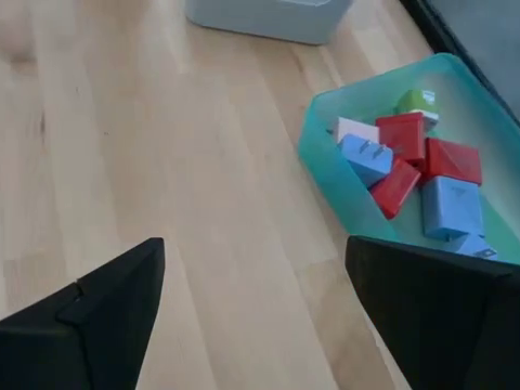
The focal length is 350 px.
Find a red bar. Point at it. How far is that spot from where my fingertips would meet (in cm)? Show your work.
Where the fingertips would meet: pixel (261, 252), depth: about 10.9 cm
Red bar: pixel (391, 191), depth: about 30.7 cm
Forward = object depth - fingertip depth = 30.7 - 10.9 = 19.8 cm
Right of the fingertips: about 13.3 cm
Down from the fingertips: about -2.0 cm
Straight-line distance = sqrt(forward^2 + right^2 + down^2) = sqrt(19.8^2 + 13.3^2 + (-2.0)^2) = 23.9 cm
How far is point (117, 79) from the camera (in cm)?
37.1
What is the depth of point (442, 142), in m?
0.359
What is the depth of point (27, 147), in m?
0.328
